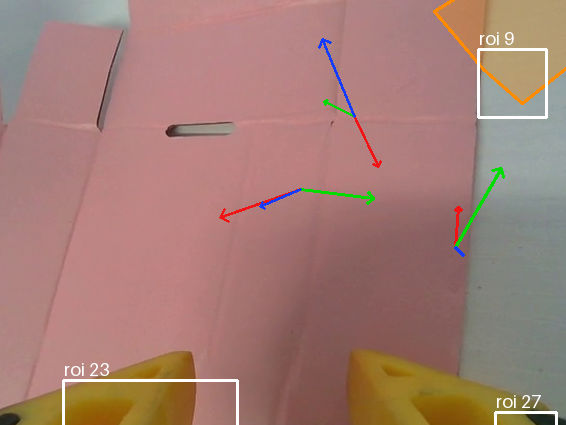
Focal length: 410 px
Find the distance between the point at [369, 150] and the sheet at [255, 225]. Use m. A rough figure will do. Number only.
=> 0.04
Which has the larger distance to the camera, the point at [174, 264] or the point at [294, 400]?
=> point at [174, 264]
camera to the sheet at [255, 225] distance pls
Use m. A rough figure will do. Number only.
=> 0.11
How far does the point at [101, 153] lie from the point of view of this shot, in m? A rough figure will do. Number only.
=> 0.15
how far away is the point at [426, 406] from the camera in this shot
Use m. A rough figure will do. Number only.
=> 0.07
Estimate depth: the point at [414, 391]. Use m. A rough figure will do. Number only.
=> 0.07
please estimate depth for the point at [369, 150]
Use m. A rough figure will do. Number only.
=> 0.10
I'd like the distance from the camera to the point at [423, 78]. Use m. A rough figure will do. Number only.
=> 0.10
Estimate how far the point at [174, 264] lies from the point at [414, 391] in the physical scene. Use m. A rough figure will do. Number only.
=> 0.08
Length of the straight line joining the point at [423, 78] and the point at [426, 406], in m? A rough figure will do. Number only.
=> 0.08
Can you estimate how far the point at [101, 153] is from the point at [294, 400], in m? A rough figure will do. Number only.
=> 0.11
